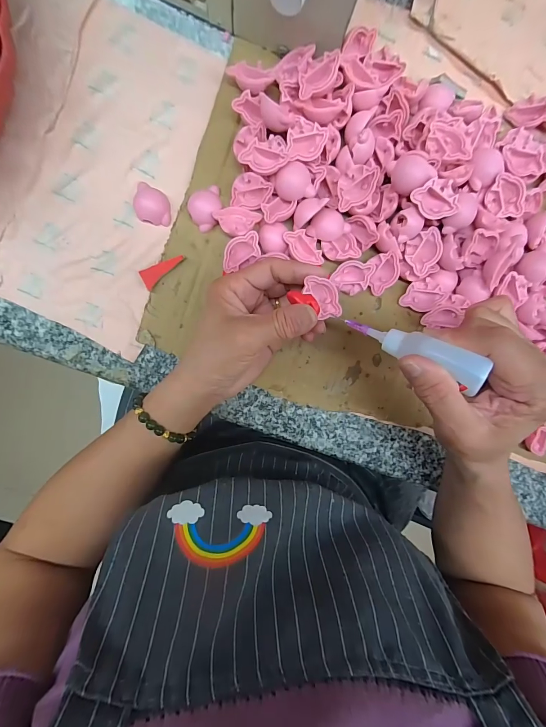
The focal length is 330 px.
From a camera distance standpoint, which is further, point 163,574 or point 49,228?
point 49,228

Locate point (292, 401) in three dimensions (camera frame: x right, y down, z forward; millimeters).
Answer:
(18, 35, 306)

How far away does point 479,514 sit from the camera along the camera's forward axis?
0.267 metres

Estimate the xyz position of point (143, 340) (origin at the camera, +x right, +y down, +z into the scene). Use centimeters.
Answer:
(-11.1, -2.0, 28.4)

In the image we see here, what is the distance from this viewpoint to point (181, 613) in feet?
0.591

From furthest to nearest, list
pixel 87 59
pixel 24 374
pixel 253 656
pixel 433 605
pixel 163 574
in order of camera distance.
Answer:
pixel 24 374 > pixel 87 59 > pixel 433 605 > pixel 163 574 > pixel 253 656

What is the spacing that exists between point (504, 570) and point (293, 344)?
27.3 centimetres

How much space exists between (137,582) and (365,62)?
0.405 metres

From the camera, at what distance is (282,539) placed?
8.92 inches

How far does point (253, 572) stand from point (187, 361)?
0.146 metres

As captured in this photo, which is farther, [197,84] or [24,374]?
[24,374]

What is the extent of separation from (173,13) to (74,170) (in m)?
0.150

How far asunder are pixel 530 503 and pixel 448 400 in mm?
263

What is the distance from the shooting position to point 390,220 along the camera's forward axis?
0.282 meters

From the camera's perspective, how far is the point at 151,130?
275 millimetres

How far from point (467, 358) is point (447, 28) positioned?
306mm

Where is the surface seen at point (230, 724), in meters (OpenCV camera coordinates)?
(-0.019, 0.161, 0.148)

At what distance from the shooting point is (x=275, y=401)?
30.6cm

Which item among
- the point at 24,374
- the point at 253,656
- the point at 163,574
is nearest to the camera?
the point at 253,656

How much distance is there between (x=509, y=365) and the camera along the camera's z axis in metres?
0.179

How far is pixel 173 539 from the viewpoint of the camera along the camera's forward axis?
20.8 cm

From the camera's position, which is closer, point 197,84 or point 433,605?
point 433,605

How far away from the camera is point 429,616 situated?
207 millimetres
